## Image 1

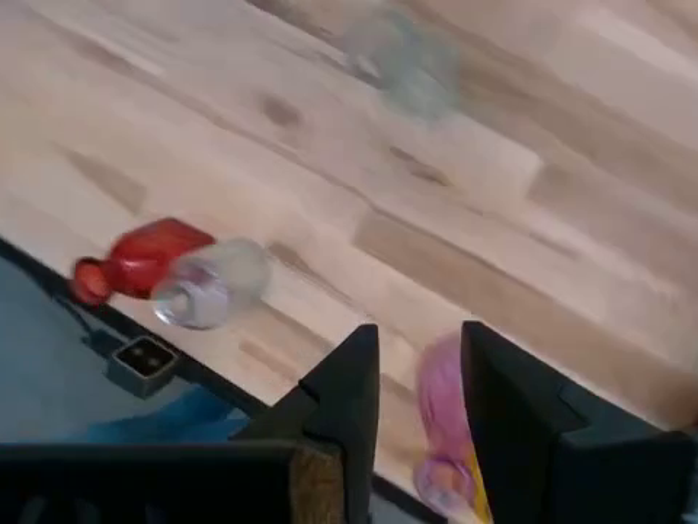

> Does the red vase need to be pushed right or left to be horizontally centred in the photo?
Right
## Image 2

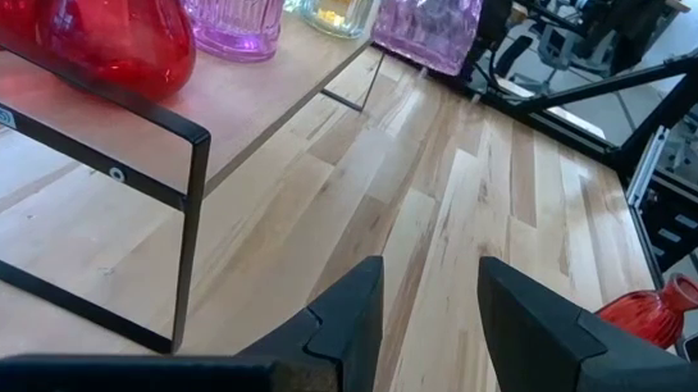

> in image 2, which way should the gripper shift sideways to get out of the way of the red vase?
Right
